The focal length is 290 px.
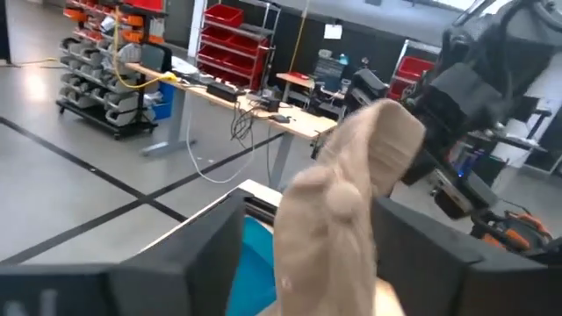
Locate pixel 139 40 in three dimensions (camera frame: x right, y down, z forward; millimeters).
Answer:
(-1358, -1127, 2654)

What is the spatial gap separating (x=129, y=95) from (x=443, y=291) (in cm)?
341.2

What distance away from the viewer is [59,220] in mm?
1757

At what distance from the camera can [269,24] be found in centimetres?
525.3

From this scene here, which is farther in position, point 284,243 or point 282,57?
point 282,57

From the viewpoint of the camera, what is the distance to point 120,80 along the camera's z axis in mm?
2610

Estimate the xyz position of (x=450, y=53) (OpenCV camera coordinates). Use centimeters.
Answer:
(19.3, -12.3, 32.6)

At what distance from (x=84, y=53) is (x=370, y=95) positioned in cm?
341.9

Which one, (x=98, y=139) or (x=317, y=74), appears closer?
(x=98, y=139)

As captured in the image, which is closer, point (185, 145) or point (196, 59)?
point (185, 145)

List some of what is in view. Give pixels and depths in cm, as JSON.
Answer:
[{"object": "tan hat", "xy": [351, 201], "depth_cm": 12.9}]

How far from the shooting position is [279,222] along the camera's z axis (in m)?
0.147

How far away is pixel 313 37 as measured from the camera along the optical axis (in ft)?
16.717

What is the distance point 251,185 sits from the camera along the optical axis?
953 millimetres

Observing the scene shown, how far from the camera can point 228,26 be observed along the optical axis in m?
5.251

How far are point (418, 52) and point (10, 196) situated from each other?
198.44 inches

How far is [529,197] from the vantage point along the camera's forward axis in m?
3.820

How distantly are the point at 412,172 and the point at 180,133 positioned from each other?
318.9cm
